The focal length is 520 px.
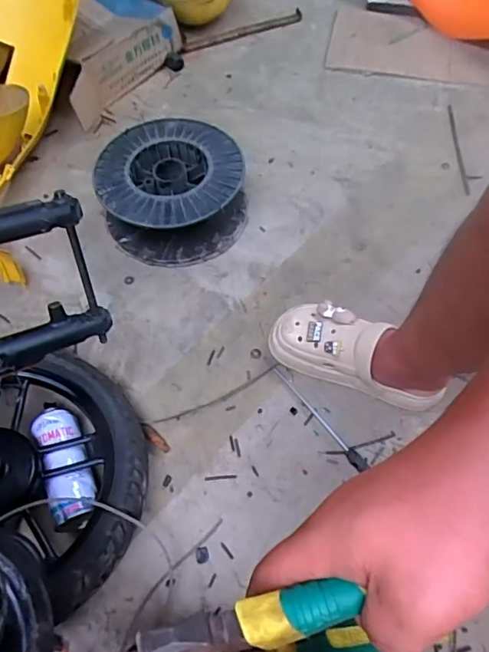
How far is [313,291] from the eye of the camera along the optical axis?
94.3 centimetres

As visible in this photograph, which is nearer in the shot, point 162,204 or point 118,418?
point 118,418

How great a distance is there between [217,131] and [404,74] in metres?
0.735

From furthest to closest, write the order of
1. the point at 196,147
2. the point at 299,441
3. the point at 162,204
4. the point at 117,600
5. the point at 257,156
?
the point at 257,156 → the point at 196,147 → the point at 162,204 → the point at 299,441 → the point at 117,600

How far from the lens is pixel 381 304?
0.928 m

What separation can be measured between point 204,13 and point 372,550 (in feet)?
5.148

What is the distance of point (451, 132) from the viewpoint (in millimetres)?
1233

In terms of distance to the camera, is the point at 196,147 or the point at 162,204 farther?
the point at 196,147

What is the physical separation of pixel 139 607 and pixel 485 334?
0.557m

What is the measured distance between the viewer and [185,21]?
1.450m

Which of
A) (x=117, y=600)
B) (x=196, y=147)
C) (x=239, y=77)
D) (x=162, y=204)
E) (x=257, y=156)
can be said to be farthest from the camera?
(x=239, y=77)

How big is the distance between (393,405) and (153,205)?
519mm

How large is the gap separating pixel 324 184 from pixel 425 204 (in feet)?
0.707

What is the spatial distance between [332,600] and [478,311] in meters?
0.291

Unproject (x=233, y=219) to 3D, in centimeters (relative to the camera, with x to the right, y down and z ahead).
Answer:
(-2.2, -20.8, 101.3)

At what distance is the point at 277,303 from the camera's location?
0.926 metres

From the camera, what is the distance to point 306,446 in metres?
0.780

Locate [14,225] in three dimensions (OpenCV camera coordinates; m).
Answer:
(-0.234, -0.103, 0.529)

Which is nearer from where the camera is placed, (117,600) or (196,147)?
(117,600)

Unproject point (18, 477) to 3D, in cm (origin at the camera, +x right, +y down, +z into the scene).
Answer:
(-29.6, 19.8, 67.6)

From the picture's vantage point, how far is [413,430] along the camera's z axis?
2.606 feet

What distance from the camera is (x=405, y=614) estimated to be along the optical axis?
19.9 cm

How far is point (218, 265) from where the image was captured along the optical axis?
97.2 centimetres
